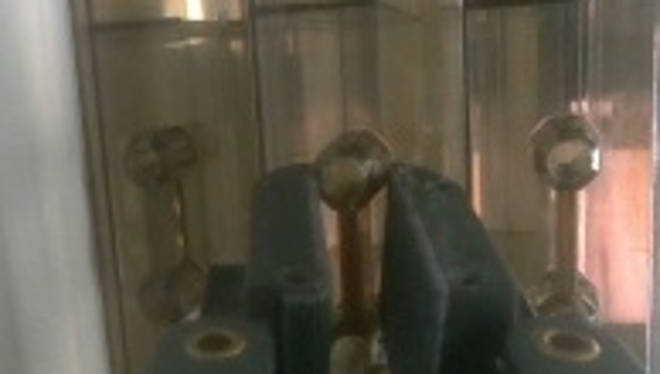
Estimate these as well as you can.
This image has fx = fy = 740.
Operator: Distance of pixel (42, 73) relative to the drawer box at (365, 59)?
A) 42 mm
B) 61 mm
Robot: B
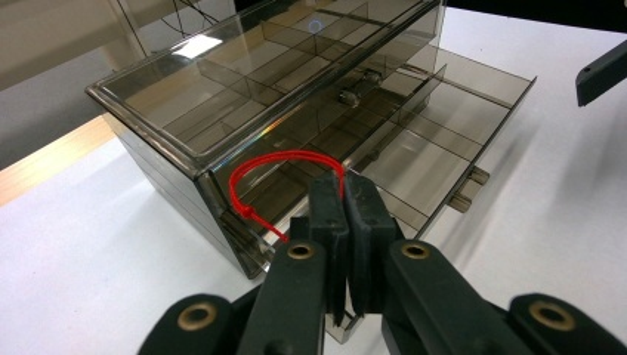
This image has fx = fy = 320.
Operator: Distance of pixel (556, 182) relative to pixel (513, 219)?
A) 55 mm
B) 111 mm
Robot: A
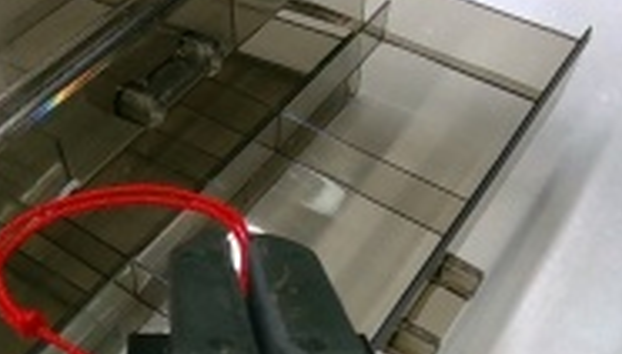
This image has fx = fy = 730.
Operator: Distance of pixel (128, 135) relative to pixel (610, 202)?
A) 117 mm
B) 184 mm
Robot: B
